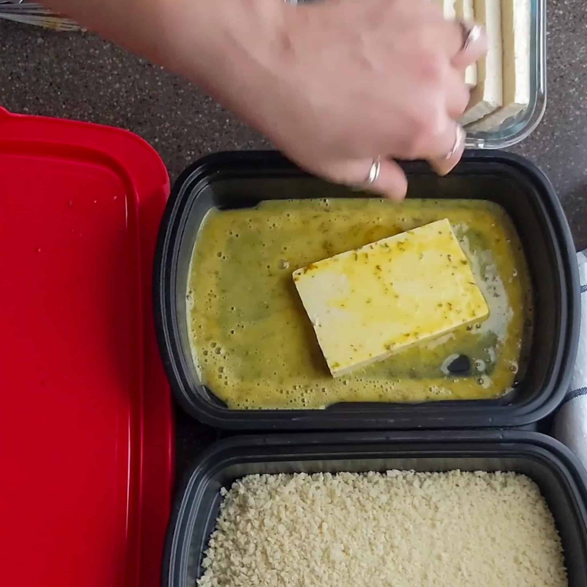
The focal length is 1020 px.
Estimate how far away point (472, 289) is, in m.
0.576
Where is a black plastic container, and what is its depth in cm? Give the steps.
Pixel: (424, 184)
Edge pixels: (156, 272), (576, 301)
Size in pixels = √((576 - 156)² + (301 - 272)²) = 421 px
Real size ≈ 23.0 cm
Depth = focal length · real size / size in pixels = 1020 · 23.0 / 421 = 55.7 cm
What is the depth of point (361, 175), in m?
0.433
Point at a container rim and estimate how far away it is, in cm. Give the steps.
Pixel: (370, 411)
Edge pixels: (155, 297), (578, 332)
Size in pixels = √((578 - 155)² + (332 - 297)²) = 424 px
Real size ≈ 22.2 cm
Depth = focal length · real size / size in pixels = 1020 · 22.2 / 424 = 53.4 cm
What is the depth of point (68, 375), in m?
0.570
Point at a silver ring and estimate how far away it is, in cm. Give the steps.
Pixel: (457, 141)
Edge pixels: (450, 158), (461, 127)
Size in pixels = √((461 - 450)² + (158 - 127)²) = 33 px
Real size ≈ 1.4 cm
Depth = focal length · real size / size in pixels = 1020 · 1.4 / 33 = 43.3 cm
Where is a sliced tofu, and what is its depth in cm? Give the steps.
Pixel: (389, 296)
Edge pixels: (312, 323), (469, 268)
Size in pixels = √((469 - 312)² + (323 - 268)²) = 166 px
Real size ≈ 9.4 cm
Depth = focal length · real size / size in pixels = 1020 · 9.4 / 166 = 57.8 cm
